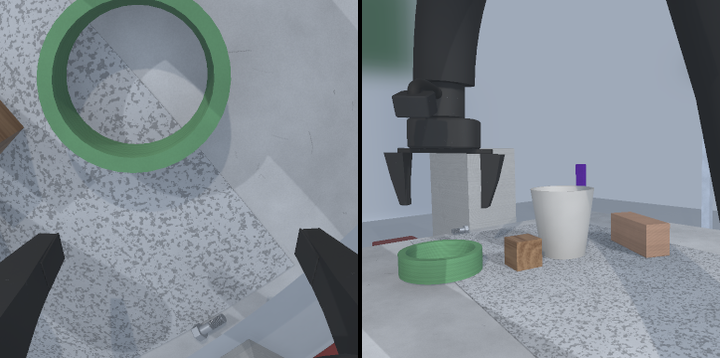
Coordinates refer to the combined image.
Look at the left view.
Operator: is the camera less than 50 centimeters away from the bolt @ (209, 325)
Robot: Yep
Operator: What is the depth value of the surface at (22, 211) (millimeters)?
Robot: 189 millimeters
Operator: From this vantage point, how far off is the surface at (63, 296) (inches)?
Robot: 8.6 inches
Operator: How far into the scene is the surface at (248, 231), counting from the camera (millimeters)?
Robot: 201 millimeters
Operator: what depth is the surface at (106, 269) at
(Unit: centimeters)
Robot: 20.9 centimeters
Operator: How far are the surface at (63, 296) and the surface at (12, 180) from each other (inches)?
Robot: 3.8 inches
